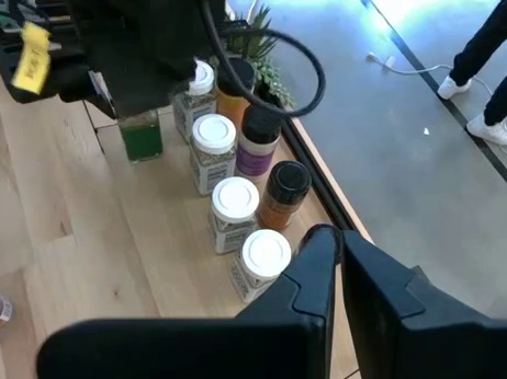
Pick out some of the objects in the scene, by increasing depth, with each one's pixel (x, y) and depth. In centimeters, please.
white-capped spice jar: [265, 254], 31.8 cm
clear spice jar: [235, 201], 33.6 cm
black-capped spice jar: [288, 183], 36.3 cm
clear spice jar: [213, 152], 36.7 cm
black-capped spice jar: [259, 138], 38.9 cm
green spice jar: [141, 134], 40.1 cm
clear spice jar: [232, 104], 43.3 cm
green potted plant: [256, 49], 54.4 cm
white shoe: [449, 87], 195.5 cm

